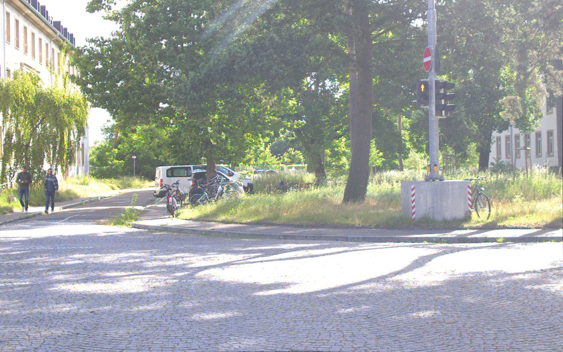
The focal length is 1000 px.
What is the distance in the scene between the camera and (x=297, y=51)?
89.0ft

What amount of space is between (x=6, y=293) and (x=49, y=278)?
62.0 inches

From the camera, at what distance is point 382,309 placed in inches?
422

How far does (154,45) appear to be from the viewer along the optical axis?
133ft

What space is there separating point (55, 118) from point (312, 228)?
31812 millimetres

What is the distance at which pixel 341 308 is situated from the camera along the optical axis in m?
10.9

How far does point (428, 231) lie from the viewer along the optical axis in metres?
22.6

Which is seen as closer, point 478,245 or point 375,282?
point 375,282

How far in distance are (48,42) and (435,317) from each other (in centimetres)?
6408

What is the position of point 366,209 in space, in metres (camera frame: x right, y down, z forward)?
(2.52, 1.06, 29.03)

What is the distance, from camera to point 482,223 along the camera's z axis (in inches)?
911

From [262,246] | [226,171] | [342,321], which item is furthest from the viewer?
[226,171]

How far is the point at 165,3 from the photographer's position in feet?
148

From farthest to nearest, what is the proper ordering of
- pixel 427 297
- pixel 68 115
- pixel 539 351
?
pixel 68 115, pixel 427 297, pixel 539 351

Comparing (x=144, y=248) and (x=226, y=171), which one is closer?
(x=144, y=248)

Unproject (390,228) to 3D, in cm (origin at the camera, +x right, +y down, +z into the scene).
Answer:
(259, 129, 2342)

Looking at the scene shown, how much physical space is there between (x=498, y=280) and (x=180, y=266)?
4.94m

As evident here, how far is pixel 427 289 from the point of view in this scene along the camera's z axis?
12380 mm

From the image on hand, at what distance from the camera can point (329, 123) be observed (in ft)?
226

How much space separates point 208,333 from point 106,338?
0.95m

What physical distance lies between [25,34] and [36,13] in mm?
2729

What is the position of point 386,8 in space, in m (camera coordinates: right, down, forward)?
(2.88, -4.41, 27.17)

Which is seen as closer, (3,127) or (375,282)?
(375,282)
